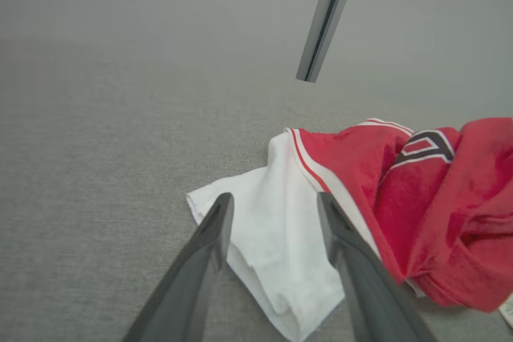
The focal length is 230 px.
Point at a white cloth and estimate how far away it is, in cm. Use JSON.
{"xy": [278, 261], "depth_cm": 14.1}
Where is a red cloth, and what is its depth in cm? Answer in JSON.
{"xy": [458, 197], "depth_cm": 14.2}
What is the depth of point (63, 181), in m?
0.154
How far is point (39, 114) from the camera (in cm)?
19.0
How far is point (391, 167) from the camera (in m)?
0.170
